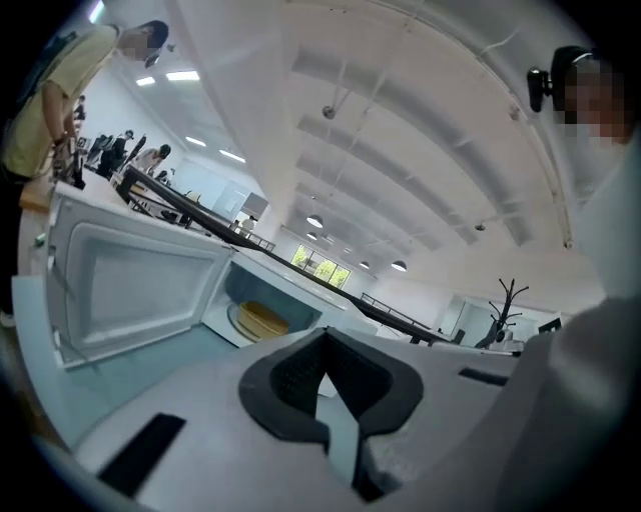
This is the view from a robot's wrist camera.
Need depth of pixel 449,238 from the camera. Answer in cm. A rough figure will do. Its depth is about 364 cm.
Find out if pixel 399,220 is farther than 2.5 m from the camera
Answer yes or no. Yes
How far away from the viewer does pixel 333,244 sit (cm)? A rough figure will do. Somewhere near 638 cm.
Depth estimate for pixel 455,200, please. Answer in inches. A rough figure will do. 103 in or so.
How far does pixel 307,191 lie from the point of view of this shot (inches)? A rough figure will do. Its depth is about 207 in.
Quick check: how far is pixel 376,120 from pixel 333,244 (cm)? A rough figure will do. They're about 477 cm apart.
